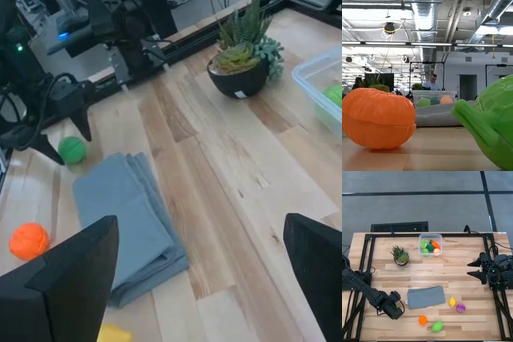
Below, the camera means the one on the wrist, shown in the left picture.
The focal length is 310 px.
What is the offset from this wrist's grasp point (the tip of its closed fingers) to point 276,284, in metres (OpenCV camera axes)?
(0.091, 0.090, 0.186)

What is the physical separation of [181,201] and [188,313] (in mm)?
148

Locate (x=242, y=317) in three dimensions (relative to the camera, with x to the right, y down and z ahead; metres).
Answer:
(0.067, 0.138, 0.286)

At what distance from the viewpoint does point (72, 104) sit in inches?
19.98

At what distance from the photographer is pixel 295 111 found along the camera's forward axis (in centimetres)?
45.2

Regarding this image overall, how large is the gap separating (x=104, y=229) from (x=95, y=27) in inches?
25.61

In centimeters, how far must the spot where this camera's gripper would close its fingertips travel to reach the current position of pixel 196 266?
24.8

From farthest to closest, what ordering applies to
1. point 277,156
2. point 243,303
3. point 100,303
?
point 277,156
point 243,303
point 100,303

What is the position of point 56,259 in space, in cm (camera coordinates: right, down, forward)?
(-2.7, 2.1, 7.1)

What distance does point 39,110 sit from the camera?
50.2cm

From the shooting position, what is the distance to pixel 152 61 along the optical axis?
0.720 meters

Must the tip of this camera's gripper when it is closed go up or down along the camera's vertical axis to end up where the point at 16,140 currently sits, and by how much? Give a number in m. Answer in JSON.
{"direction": "up", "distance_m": 0.066}

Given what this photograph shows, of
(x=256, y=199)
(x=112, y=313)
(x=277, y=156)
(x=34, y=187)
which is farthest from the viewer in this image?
(x=34, y=187)

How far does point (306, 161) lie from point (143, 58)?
18.51 inches

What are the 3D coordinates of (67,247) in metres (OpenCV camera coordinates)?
(-0.026, 0.019, 0.078)

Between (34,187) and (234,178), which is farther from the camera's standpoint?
(34,187)

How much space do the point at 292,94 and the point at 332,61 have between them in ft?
0.281

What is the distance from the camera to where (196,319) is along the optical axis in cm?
30.1

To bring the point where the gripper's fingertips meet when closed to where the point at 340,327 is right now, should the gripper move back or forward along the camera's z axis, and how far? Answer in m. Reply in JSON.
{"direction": "back", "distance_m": 0.033}

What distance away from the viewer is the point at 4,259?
473 millimetres

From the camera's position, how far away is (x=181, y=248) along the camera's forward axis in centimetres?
34.7

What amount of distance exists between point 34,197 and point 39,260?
537 millimetres

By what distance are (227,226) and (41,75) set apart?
37.1 cm

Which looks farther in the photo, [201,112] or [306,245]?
[201,112]

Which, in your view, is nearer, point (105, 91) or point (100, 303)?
point (100, 303)

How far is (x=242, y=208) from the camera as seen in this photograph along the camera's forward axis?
0.371 meters

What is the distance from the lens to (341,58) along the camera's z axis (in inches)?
15.85
